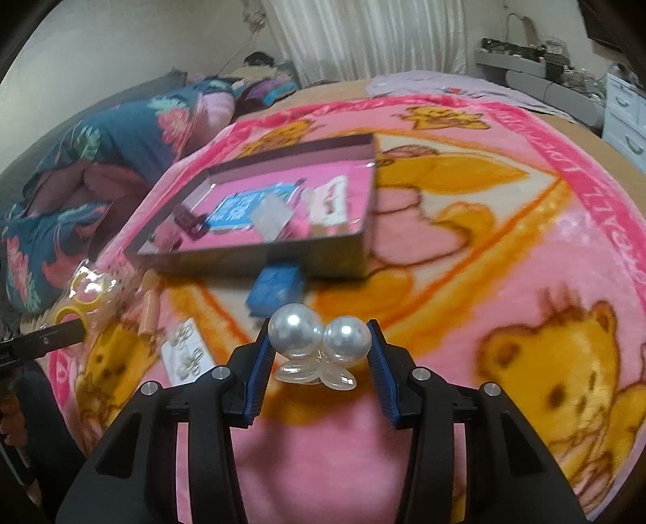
viewer distance to the point at <163, 89> ... 126 cm
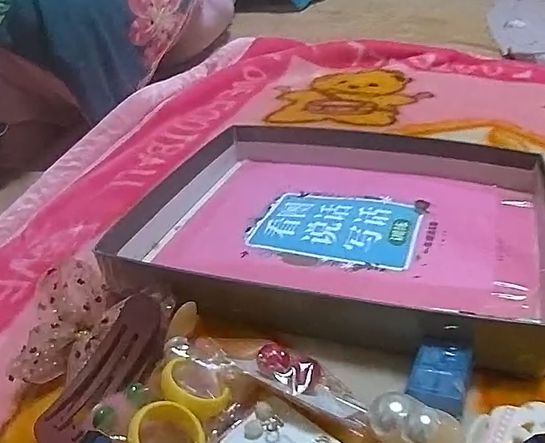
viewer distance to the point at <226, 143> ... 49 cm
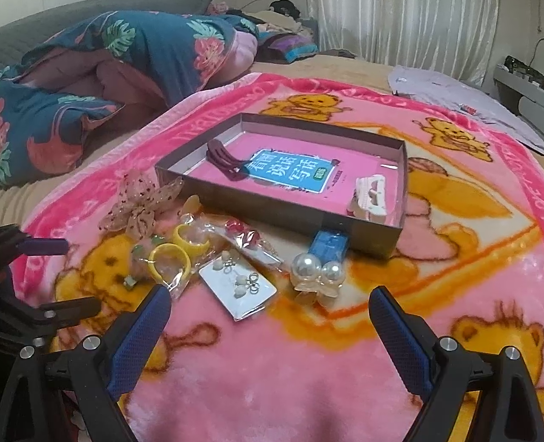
viewer distance to the point at <355, 375> ... 15 cm
